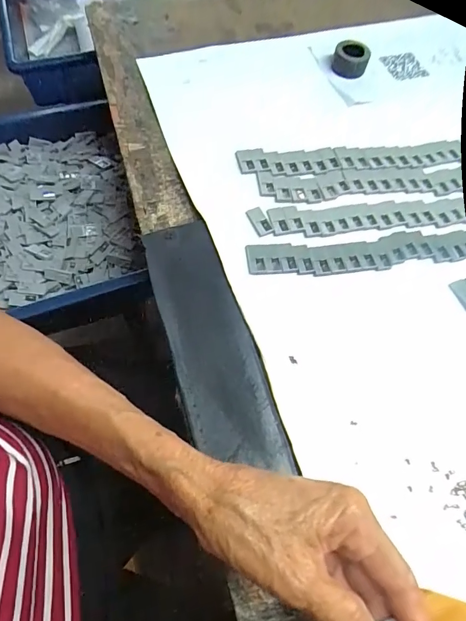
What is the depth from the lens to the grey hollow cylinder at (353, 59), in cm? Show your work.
Edge pixels: (357, 41), (343, 77)
Physical span parallel to the image plane ≈ 4.1 cm
Apparent span = √((357 - 343)² + (77 - 41)²) = 39 px
Focal length ≈ 400 px
Depth = focal length × physical span / apparent span = 400 × 4.1 / 39 = 42.1 cm
